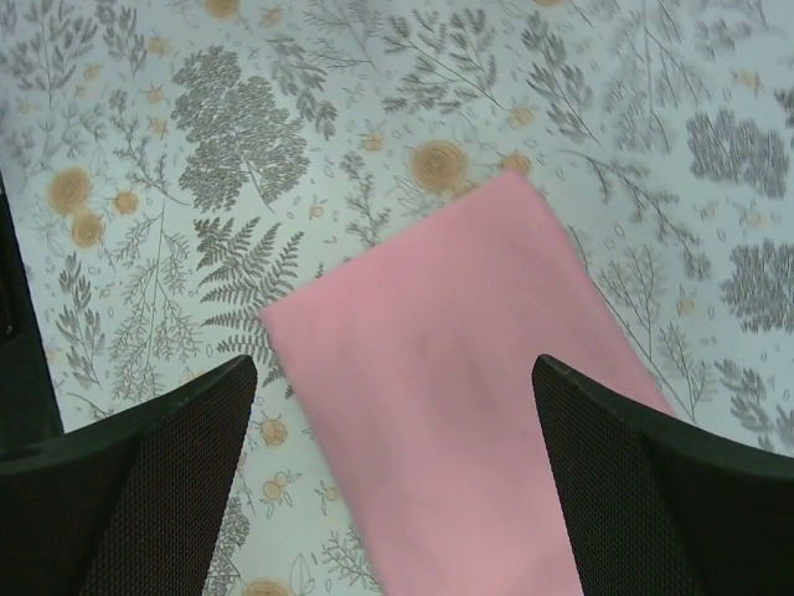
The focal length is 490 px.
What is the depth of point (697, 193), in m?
0.32
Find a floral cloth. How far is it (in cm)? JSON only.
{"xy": [205, 152], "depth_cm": 38.5}
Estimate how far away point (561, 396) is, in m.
0.12
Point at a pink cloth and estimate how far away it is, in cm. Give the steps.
Position in the image: (410, 348)
Edge pixels: (344, 495), (623, 337)
Size in the image = sqrt((623 - 344)**2 + (495 - 337)**2) = 321 px
True size ~ 21.0 cm
Distance from the camera = focal length * true size / size in the image = 490 * 21.0 / 321 = 32.1 cm
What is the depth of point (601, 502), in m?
0.10
